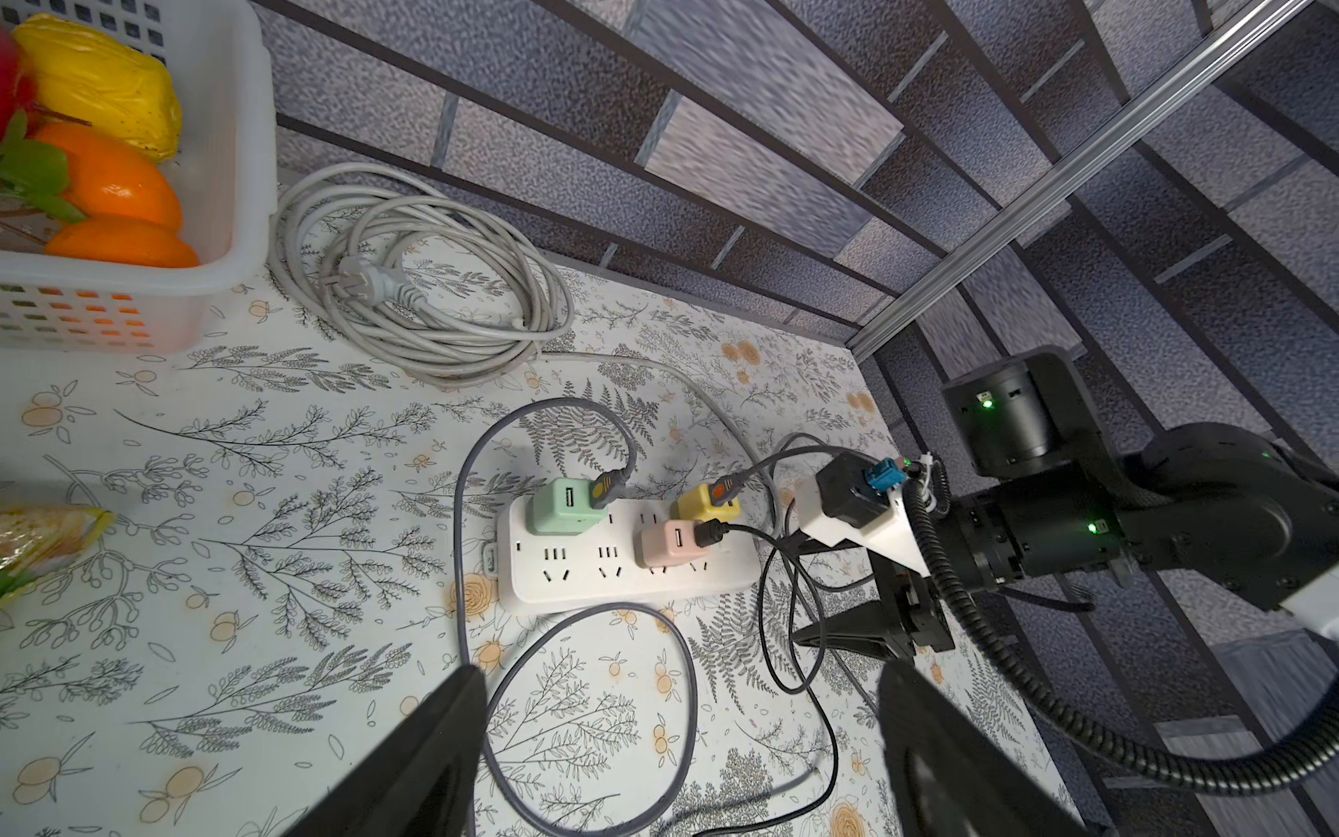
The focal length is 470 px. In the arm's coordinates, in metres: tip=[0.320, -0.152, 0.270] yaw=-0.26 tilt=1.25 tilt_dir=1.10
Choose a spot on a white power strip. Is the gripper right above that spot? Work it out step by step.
White power strip: at (555, 570)
Going straight down, the gripper lands at: (426, 792)
Offset right in the image ≈ 0.041 m
Offset up in the image ≈ 0.115 m
Image right, in the arm's axes = (cos(yaw), sin(yaw)) = (cos(-0.26), sin(-0.26)) = (0.966, -0.257)
Image up, in the arm's axes = (-sin(yaw), cos(yaw)) = (0.257, 0.966)
Move = offset right × image right + offset up × image up = 0.041 × (0.966, -0.257) + 0.115 × (0.257, 0.966) = (0.069, 0.101) m
Target = tip + move = (0.320, -0.152) + (0.069, 0.101) = (0.389, -0.051) m
Distance to move = √(0.069² + 0.101²) = 0.122 m
Lined up (within 0.02 m)? 0.122 ≥ 0.02, so no
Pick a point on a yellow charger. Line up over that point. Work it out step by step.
Yellow charger: at (694, 507)
Going straight down, the gripper lands at: (426, 792)
Offset right in the image ≈ 0.135 m
Offset up in the image ≈ 0.174 m
Image right, in the arm's axes = (cos(yaw), sin(yaw)) = (cos(-0.26), sin(-0.26)) = (0.966, -0.257)
Image up, in the arm's axes = (-sin(yaw), cos(yaw)) = (0.257, 0.966)
Move = offset right × image right + offset up × image up = 0.135 × (0.966, -0.257) + 0.174 × (0.257, 0.966) = (0.175, 0.133) m
Target = tip + move = (0.320, -0.152) + (0.175, 0.133) = (0.495, -0.019) m
Distance to move = √(0.175² + 0.133²) = 0.220 m
Lined up already (within 0.02 m)? 0.220 ≥ 0.02, so no
